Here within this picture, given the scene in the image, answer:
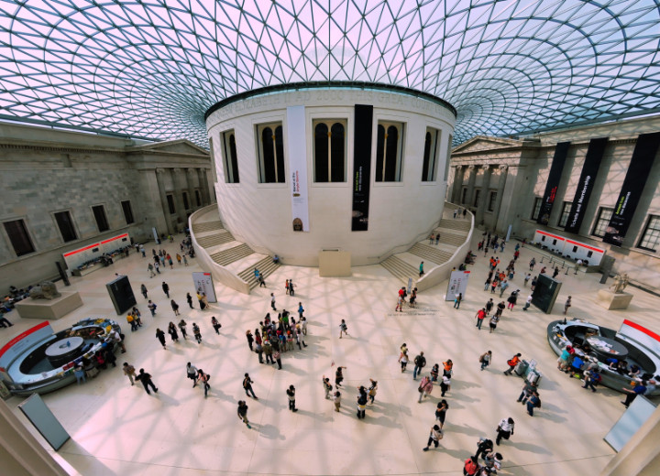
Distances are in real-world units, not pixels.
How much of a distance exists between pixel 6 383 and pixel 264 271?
43.6 ft

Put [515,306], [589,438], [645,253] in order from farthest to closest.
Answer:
[645,253] → [515,306] → [589,438]

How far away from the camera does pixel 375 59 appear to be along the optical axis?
2114cm

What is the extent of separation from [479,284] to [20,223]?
35.6 meters

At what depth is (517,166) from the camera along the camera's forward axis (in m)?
28.9

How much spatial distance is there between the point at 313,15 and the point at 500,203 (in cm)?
2976

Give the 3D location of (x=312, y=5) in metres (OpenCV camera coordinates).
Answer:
(-1.23, -16.04, 16.73)

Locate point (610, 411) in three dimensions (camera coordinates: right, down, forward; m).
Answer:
(10.41, 6.46, 9.01)

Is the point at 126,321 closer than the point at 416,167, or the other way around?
the point at 126,321

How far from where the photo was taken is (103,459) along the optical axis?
7.61 metres

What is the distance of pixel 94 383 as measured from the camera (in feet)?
34.2

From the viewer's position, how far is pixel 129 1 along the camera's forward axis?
16.0 meters

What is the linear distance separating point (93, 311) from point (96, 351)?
6.39 meters

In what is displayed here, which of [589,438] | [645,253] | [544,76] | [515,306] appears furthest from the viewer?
[544,76]

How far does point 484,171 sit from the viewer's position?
3444cm

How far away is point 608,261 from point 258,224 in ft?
92.6

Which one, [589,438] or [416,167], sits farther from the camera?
[416,167]

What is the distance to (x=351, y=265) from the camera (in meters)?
21.9

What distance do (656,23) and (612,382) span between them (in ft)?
71.4

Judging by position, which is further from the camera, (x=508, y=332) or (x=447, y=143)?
(x=447, y=143)

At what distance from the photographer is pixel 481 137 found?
33.5 m

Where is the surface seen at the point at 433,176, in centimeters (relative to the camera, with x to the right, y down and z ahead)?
(1030, -618, 2420)

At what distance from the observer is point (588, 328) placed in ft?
41.8
